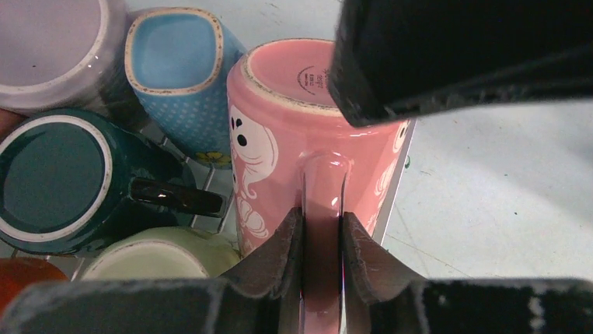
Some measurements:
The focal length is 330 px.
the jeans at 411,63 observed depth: no jeans in this image
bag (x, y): not in this picture
